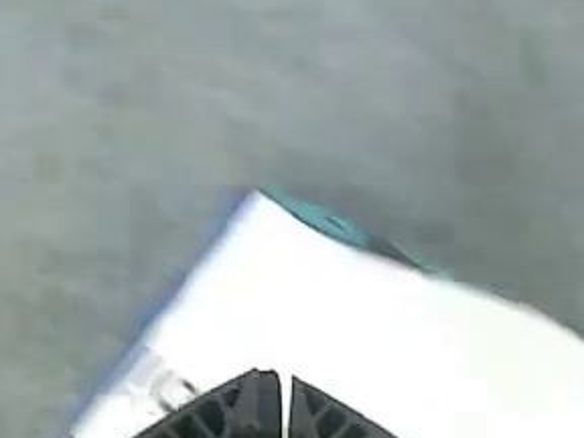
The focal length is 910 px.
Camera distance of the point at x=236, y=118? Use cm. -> 37.3
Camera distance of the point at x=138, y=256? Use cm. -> 35.1
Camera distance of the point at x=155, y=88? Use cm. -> 37.2
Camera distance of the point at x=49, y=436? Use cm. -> 32.9
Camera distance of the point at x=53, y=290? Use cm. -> 34.4
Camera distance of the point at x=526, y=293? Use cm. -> 36.6
